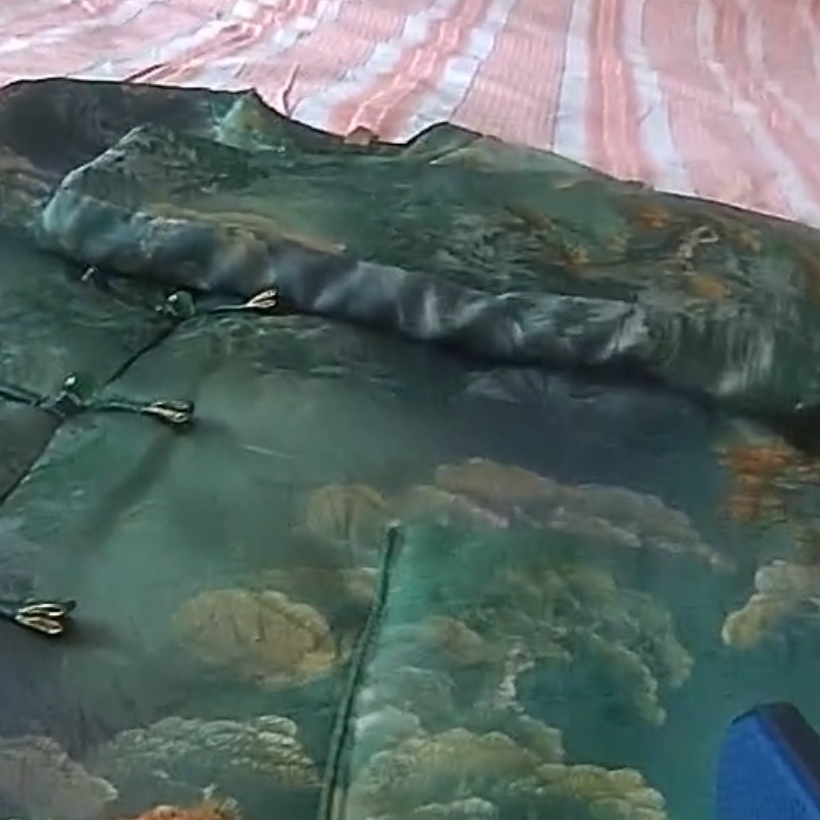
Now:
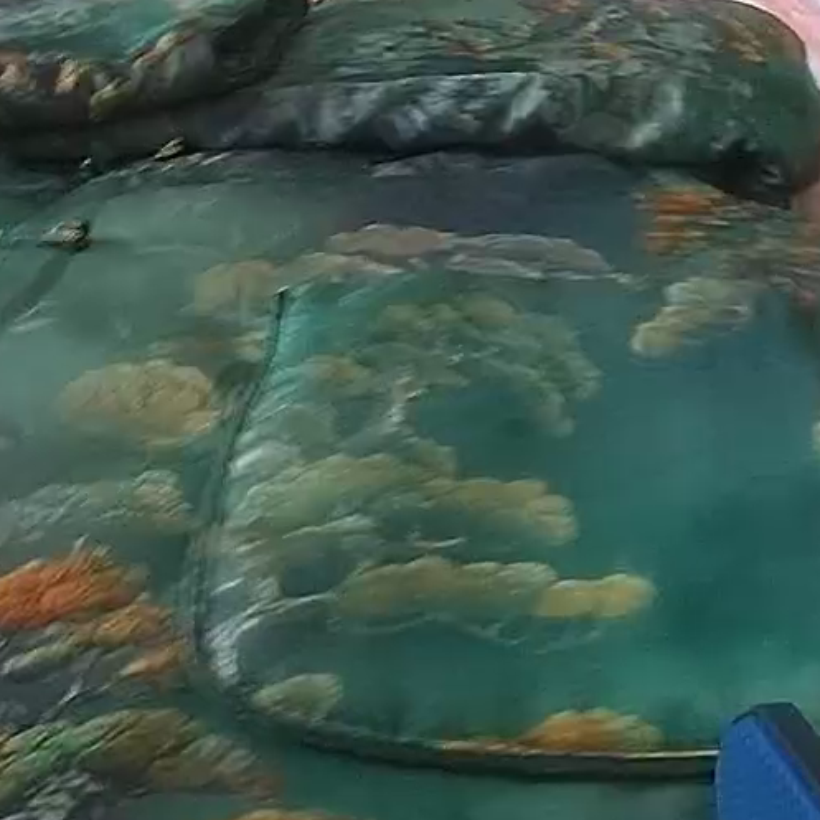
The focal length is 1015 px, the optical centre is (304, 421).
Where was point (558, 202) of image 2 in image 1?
[648, 450]
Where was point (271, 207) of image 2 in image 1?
[375, 418]
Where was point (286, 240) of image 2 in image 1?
[392, 463]
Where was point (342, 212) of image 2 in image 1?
[445, 437]
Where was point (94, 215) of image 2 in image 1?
[197, 392]
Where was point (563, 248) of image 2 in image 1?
[654, 508]
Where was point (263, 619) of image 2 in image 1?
out of view
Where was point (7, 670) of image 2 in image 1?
out of view
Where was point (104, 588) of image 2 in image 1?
out of view
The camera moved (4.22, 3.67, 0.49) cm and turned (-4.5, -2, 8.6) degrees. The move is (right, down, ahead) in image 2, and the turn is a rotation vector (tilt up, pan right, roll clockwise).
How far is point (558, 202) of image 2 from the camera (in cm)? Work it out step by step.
Match in image 1: (648, 450)
Lens distortion: too large to triangulate
Depth by eye ≈ 31.8 cm
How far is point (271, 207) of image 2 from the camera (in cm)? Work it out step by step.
Match in image 1: (375, 418)
Lens distortion: small
Corrected for the turn = (375, 418) rotated by (4.5, 2, -8.6) degrees = (404, 325)
Disparity in x = 404 - 271 = 133 px
Pixels from centre = 404 - 304 = 100 px
Depth = (focal length × move right - pixels from centre × move ahead) / disparity = (1015 × 4.22 - 100 × 0.49) / 133 = (4283.3 - 49) / 133 = 4234.3 / 133 = 31.8 cm
